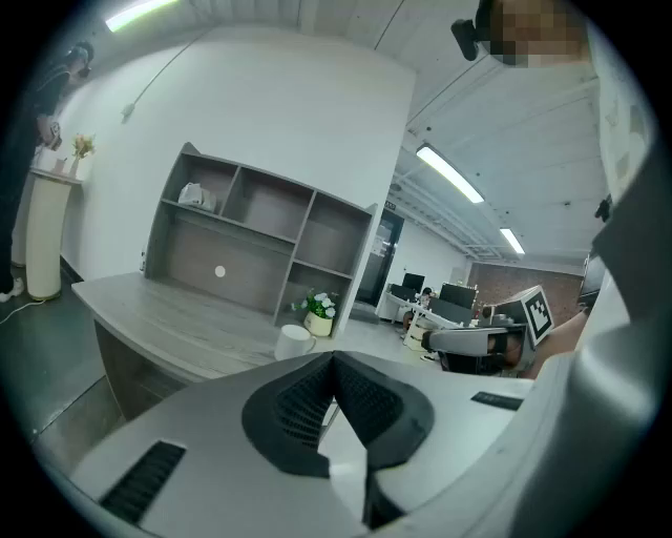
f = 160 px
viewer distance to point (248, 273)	664 millimetres
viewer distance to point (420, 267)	4020 millimetres
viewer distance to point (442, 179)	2164 millimetres
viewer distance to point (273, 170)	651 millimetres
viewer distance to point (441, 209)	3006 millimetres
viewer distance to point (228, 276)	642 millimetres
